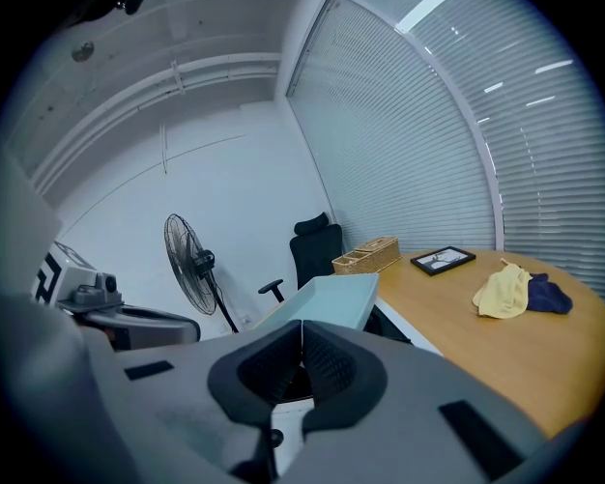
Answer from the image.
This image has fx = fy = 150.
Q1. i need the depth for the point at [421, 238]
Use centimeters.
A1. 58.6

Q2. Need to know the nearer one: the point at [300, 241] or the pan near [335, 294].
A2. pan near [335, 294]

Q3. Ranking the point at [262, 303] and the point at [334, 254] by distance from the camera, which comes out farther?
A3. point at [262, 303]

Q4. Estimate the distance between the camera and the point at [322, 168]. Use centimeters.
A4. 113.8

Q5. How much distance separates the camera from the point at [265, 188]? Use centimeters.
A5. 129.8

Q6. Range to the point at [222, 317]? Use centimeters.
A6. 118.0

